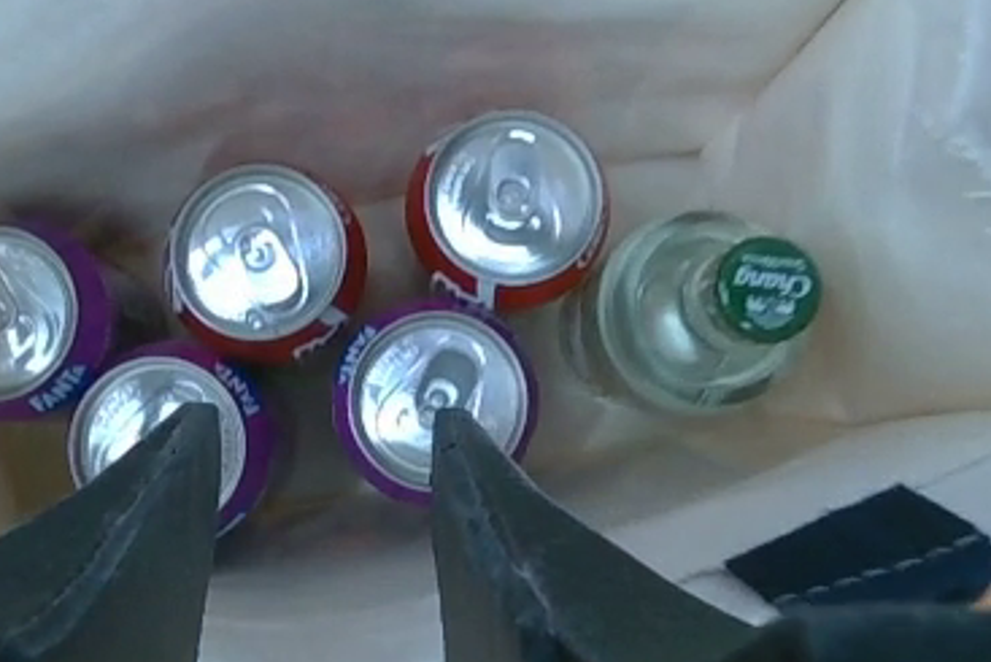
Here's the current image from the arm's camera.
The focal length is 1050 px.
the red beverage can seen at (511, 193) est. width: 62 mm.
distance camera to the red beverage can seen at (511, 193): 322 mm.
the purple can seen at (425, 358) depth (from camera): 319 mm.
